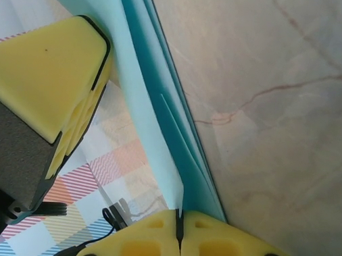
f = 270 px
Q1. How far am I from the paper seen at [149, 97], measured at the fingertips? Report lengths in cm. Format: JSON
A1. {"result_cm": 5}

